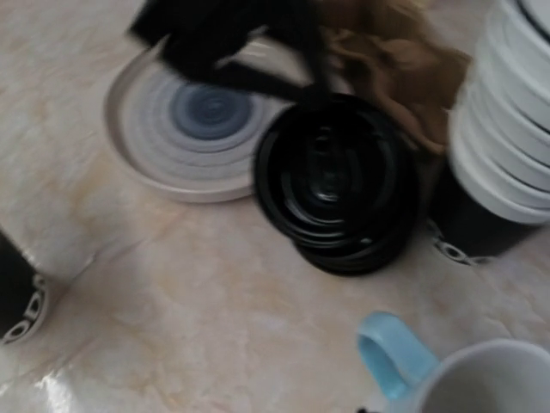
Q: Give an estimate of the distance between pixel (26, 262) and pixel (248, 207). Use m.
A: Estimated: 0.163m.
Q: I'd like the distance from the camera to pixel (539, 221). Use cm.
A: I'd estimate 20.5cm.
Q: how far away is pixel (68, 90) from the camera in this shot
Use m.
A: 0.393m, roughly.
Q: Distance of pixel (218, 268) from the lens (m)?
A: Around 0.304m.
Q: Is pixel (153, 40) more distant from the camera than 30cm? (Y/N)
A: N.
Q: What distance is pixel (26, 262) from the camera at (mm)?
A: I'd estimate 272mm.
